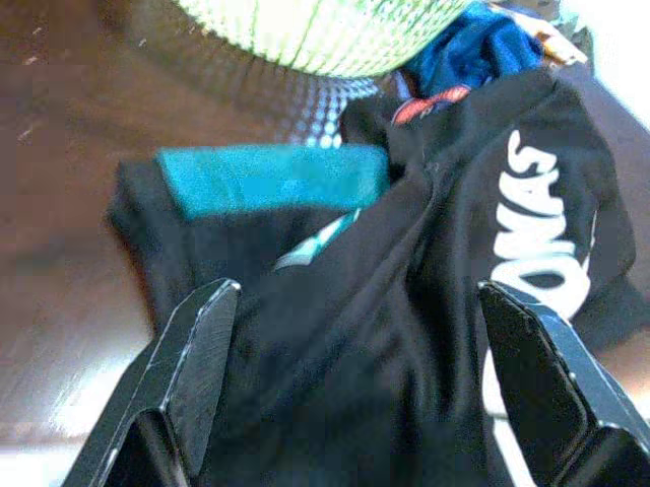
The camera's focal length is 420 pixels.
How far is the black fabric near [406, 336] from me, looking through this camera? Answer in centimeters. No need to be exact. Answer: 14 cm.
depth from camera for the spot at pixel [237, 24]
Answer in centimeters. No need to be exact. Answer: 28 cm.
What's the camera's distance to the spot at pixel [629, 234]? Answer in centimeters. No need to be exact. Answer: 24 cm.
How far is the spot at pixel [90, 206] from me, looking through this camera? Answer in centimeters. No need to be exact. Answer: 15 cm.
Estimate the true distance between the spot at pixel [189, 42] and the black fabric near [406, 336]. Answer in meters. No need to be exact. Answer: 0.23 m.
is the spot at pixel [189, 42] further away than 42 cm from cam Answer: No.
